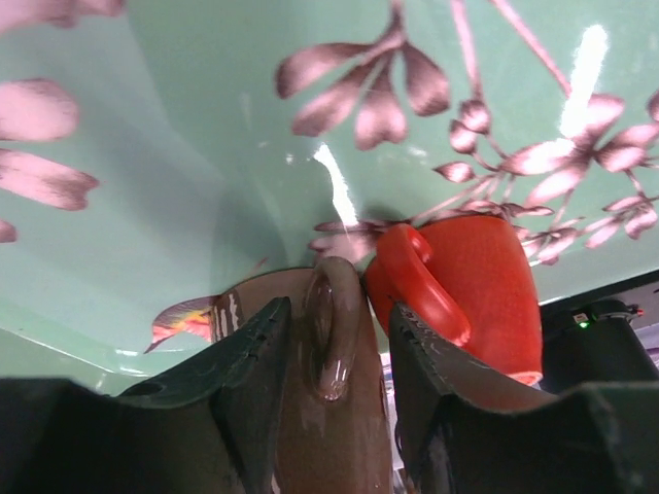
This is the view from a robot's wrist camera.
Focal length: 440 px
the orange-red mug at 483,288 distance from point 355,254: 0.05 m
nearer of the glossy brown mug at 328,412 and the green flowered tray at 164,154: the green flowered tray
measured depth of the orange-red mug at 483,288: 0.15 m
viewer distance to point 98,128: 0.10 m
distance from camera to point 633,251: 0.21 m
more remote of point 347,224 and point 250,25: point 347,224
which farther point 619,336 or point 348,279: point 619,336
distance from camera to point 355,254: 0.17 m
